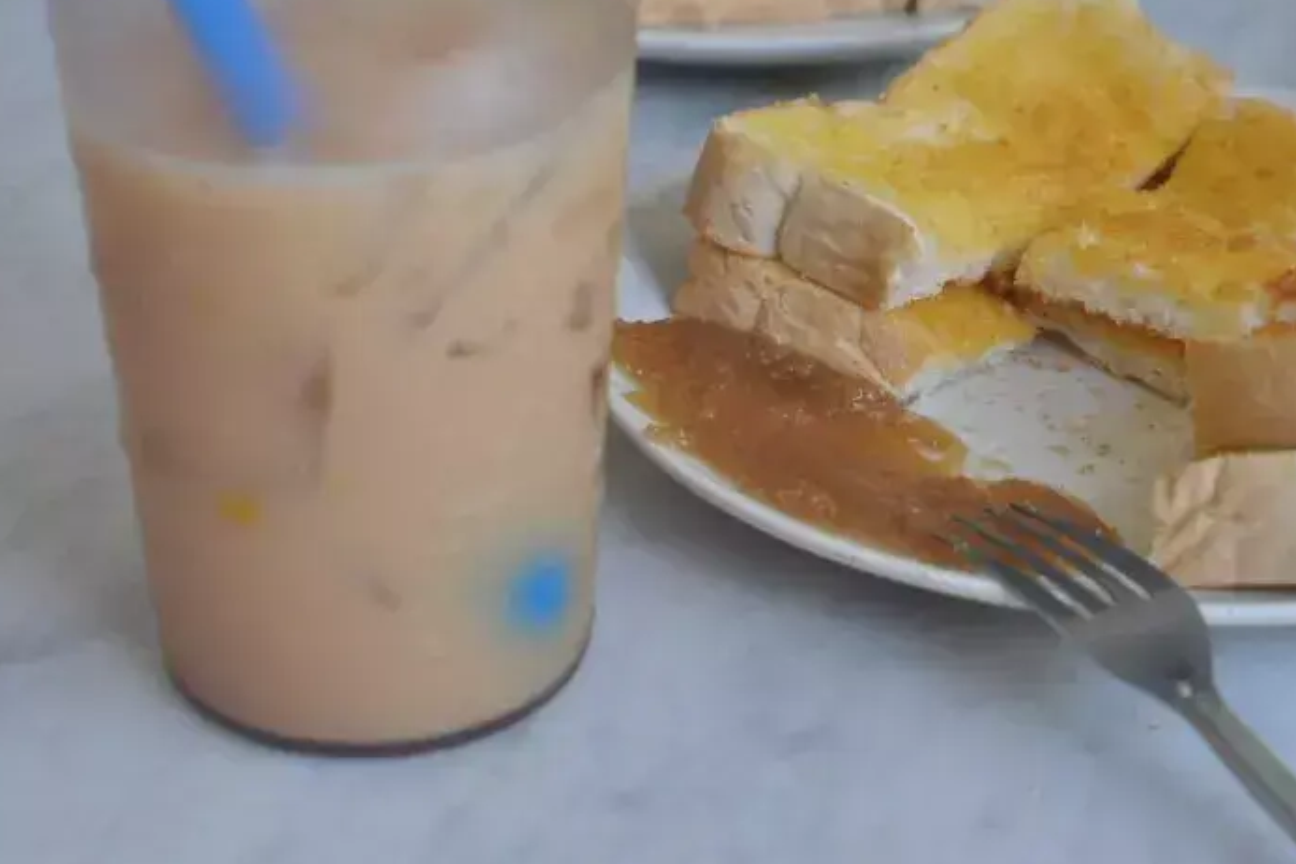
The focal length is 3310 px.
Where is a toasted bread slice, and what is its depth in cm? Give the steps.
Pixel: (958, 146)
Edges: (711, 238), (1205, 57)
Size in the image = √((1205 − 711)² + (238 − 57)²) = 526 px
Real size ≈ 10.2 cm
Depth = focal length × real size ÷ size in the image = 3310 × 10.2 ÷ 526 = 64.2 cm
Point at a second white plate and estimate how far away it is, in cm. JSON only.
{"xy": [1154, 442], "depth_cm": 59.0}
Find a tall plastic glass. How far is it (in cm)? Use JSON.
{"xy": [388, 202], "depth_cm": 47.1}
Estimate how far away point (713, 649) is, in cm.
53.6
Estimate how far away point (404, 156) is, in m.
0.47
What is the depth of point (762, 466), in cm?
55.8
